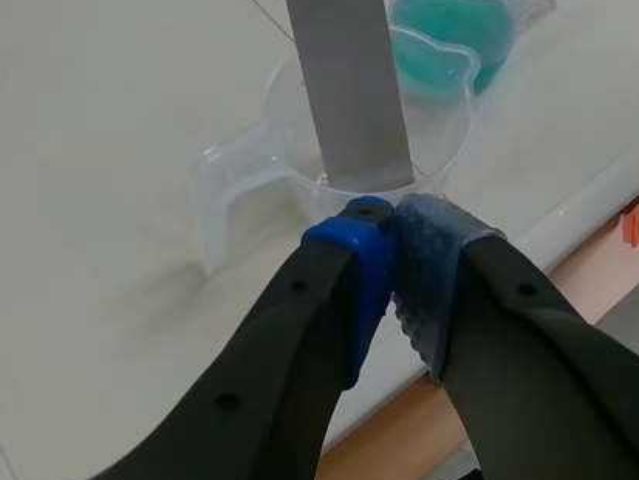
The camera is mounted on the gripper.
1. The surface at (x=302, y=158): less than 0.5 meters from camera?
yes
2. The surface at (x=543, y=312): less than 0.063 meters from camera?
no
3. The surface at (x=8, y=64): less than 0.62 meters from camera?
yes
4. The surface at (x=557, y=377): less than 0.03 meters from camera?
no
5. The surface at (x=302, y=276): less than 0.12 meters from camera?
yes
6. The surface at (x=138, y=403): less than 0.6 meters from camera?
yes
